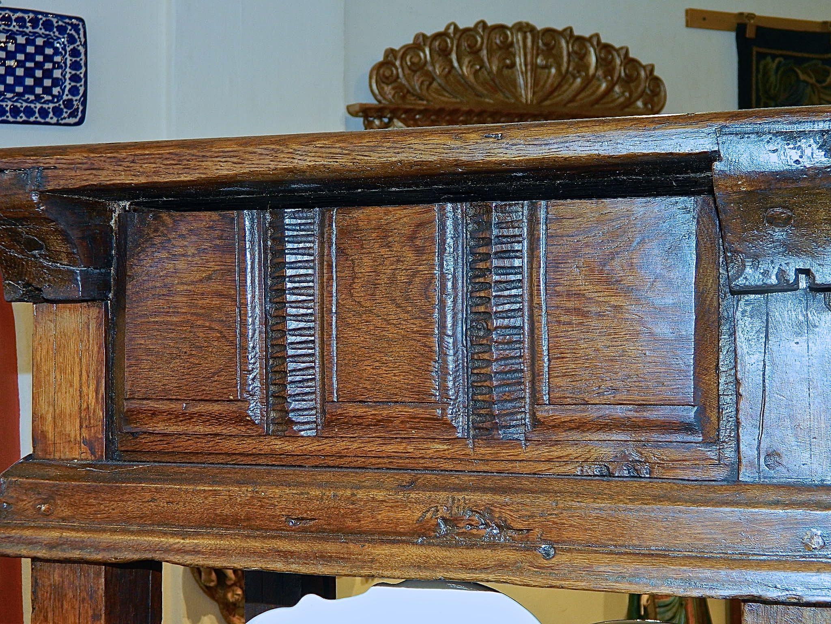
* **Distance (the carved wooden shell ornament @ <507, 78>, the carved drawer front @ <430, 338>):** 117.5 cm
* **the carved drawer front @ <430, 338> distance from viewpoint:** 109.0 cm
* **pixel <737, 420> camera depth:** 105.0 cm
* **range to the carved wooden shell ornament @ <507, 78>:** 218.7 cm
